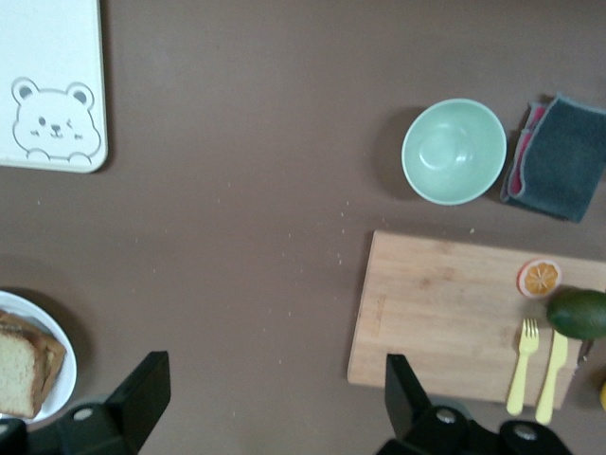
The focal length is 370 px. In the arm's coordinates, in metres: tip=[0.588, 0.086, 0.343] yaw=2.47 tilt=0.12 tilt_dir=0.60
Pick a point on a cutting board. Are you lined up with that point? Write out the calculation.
Cutting board: at (442, 303)
Where the gripper would land: (303, 214)
Gap right in the image ≈ 0.193 m
Gap up in the image ≈ -0.125 m
Image right, in the arm's axes = (cos(yaw), sin(yaw)) = (cos(2.47), sin(2.47)) = (-0.783, 0.622)
Image up, in the arm's axes = (-sin(yaw), cos(yaw)) = (-0.622, -0.783)
Move = gap right * image right + gap up * image up = 0.193 * (-0.783, 0.622) + (-0.125) * (-0.622, -0.783) = (-0.073, 0.218) m
New position = tip + move = (0.588, 0.086) + (-0.073, 0.218) = (0.515, 0.304) m
Length of the move = sqrt((-0.073)^2 + 0.218^2) = 0.230 m
Lined up (within 0.02 m)? 0.230 >= 0.02, so no
